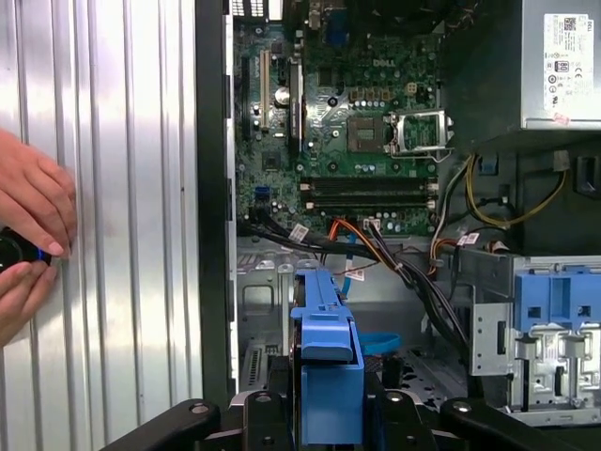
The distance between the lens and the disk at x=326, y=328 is 5 inches.
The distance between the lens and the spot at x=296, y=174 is 17 inches.
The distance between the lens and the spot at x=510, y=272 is 12 inches.
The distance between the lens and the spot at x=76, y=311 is 17 inches.
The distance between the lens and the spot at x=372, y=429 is 4 inches.
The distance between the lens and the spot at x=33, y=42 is 17 inches.
